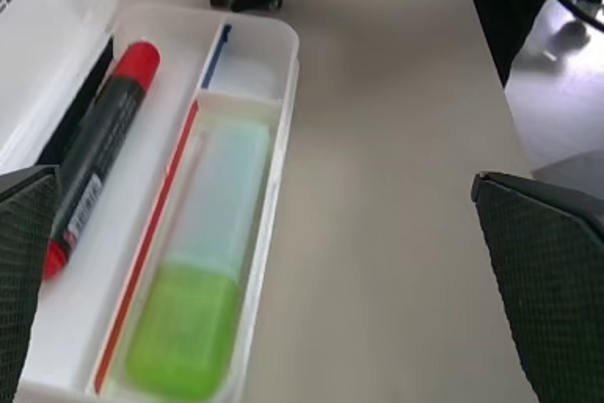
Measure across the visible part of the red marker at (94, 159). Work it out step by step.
Real span ≈ 1.7 cm
Opposite edges: (69, 148), (111, 167)
Span in the image = √((111 − 69)² + (167 − 148)²) = 46 px
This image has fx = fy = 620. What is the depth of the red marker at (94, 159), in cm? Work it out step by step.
Distance from the camera = focal length × real span ÷ span in the image = 620 × 1.7 ÷ 46 = 22.9 cm
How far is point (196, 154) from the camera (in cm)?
24.5
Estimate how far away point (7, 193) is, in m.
0.084
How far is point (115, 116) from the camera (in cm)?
24.6
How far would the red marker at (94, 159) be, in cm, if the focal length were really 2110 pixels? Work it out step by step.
Distance from the camera = focal length × real span ÷ span in the image = 2110 × 1.7 ÷ 46 = 78.0 cm
